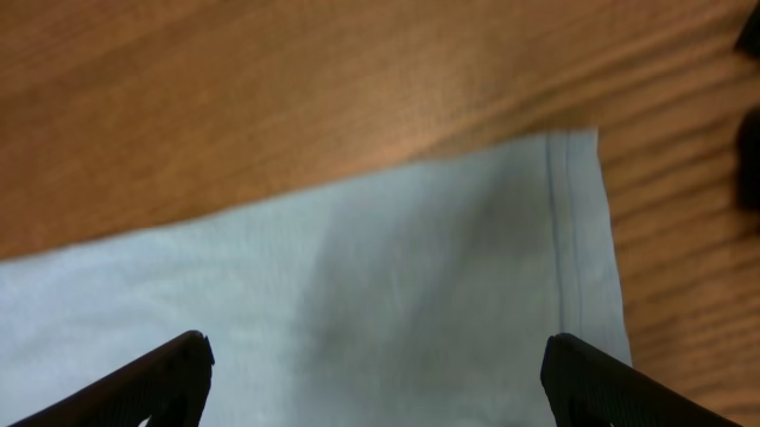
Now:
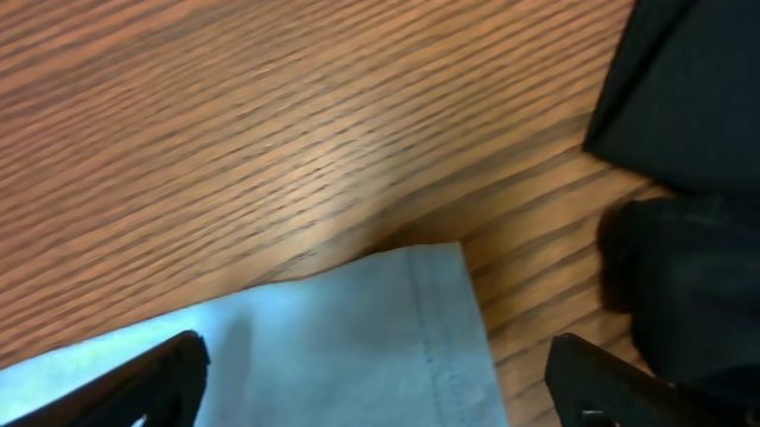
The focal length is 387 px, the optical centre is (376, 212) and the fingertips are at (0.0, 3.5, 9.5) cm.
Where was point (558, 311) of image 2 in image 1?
[685, 205]
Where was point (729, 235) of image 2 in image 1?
out of view
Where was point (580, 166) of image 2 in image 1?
[729, 65]
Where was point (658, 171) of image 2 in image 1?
out of view
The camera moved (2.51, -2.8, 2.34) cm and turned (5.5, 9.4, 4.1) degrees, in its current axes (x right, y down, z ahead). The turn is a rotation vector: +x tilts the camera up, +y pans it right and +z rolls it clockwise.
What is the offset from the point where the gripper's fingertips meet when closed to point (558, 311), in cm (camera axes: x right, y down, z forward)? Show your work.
In image 1: (685, 205)
Lens distortion: small
Corrected for the turn = (685, 205) rotated by (-5.5, -9.4, -4.1) degrees = (593, 223)
Parallax in y = 223 - 311 = -88 px
Pixels from centre = 223 - 212 = 11 px
Depth = (focal length * move down - pixels from centre * move ahead) / parallax = (387 * (-2.8) - 11 * 2.34) / (-88) = (-1083.6 - 25.74) / (-88) = -1109.34 / (-88) = 12.6 cm
Right of the camera = (x - centre x) * depth / focal length = (558 - 376) * 12.6 / 387 = 5.9 cm
Down from the camera = (y - centre y) * depth / focal length = (311 - 212) * 12.6 / 387 = 3.2 cm
From the fingertips = (right, down, depth) - fingertips = (5.9, 3.2, 12.6) - (0.0, 3.5, 9.5) = (5.9, -0.3, 3.1) cm
Between the fingers? no
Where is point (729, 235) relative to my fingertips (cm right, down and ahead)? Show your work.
In image 1: out of view, so can't triangulate
Depth by eye: about 9.3 cm
Right of the camera = (x - centre x) * depth / focal length = (729 - 376) * 9.3 / 387 = 8.5 cm
Down from the camera = (y - centre y) * depth / focal length = (235 - 212) * 9.3 / 387 = 0.6 cm
From the fingertips = (right, down, depth) - fingertips = (8.5, 0.6, 9.3) - (0.0, 3.5, 9.5) = (8.5, -2.9, -0.2) cm
Between the fingers? no
